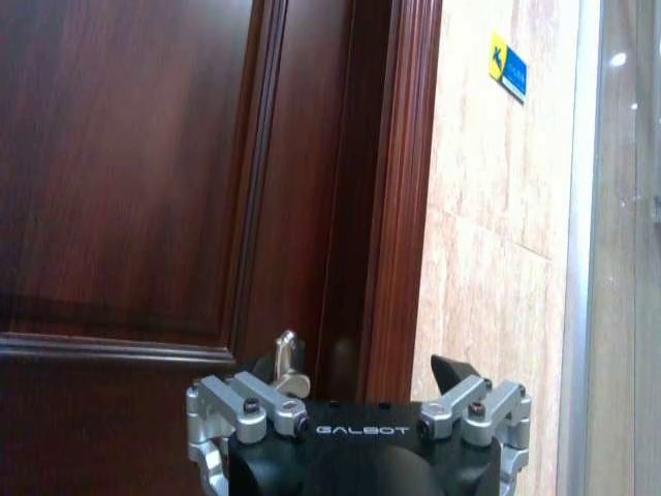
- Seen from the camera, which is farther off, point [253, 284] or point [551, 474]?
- point [551, 474]
